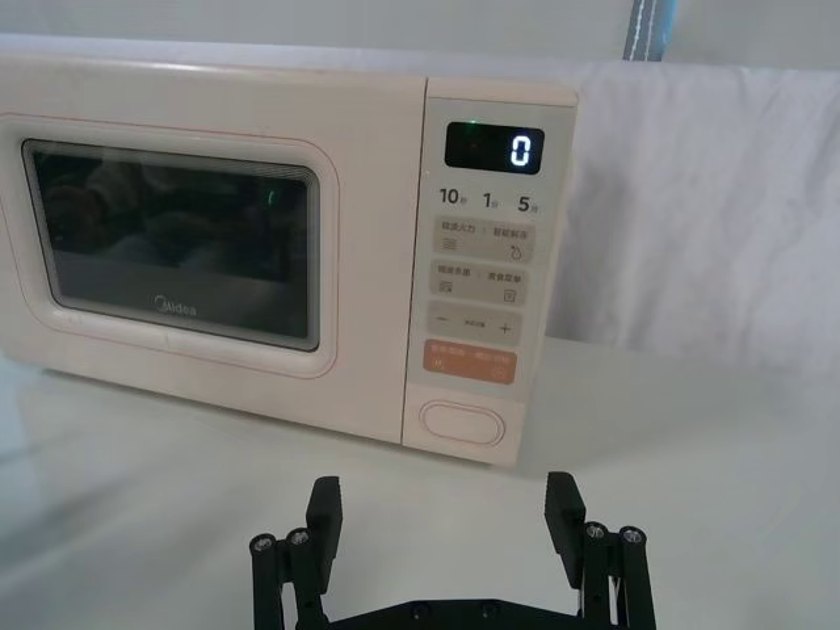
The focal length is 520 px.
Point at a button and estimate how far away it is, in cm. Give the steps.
Pixel: (462, 420)
Endpoints: (418, 416), (504, 431)
Apparent size = sqrt((504 - 418)^2 + (431 - 416)^2) = 87 px
Real size: about 5.8 cm
Depth = focal length * real size / apparent size = 520 * 5.8 / 87 = 34.7 cm
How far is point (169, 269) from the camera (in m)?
0.37
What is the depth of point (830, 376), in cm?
62.4
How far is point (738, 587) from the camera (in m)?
0.29
